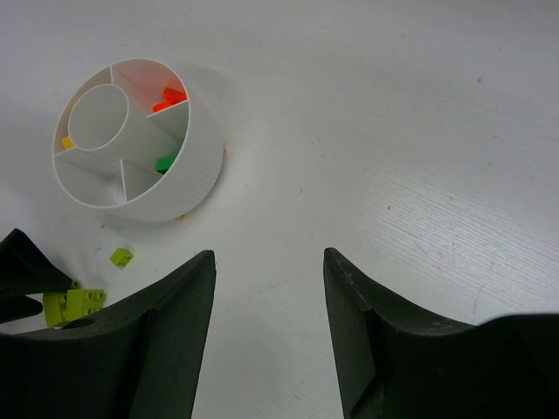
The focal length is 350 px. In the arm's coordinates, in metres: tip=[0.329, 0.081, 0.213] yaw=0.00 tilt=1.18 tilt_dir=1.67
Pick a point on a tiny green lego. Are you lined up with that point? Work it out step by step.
Tiny green lego: at (84, 301)
Going straight down, the gripper lands at: (325, 289)
Gap right in the picture ~ -0.249 m
Gap up in the picture ~ -0.008 m
Picture right, in the arm's axes = (cos(yaw), sin(yaw)) = (cos(0.00), sin(0.00)) = (1.000, 0.000)
Picture up, in the arm's axes = (-sin(yaw), cos(yaw)) = (0.000, 1.000)
Move = gap right * picture right + gap up * picture up = -0.249 * (1.000, 0.000) + (-0.008) * (0.000, 1.000) = (-0.249, -0.008) m
Target = tip + move = (0.329, 0.081) + (-0.249, -0.008) = (0.080, 0.073) m
Length of the move = sqrt((-0.249)**2 + (-0.008)**2) = 0.249 m
Lined up (within 0.02 m)? 0.249 >= 0.02, so no
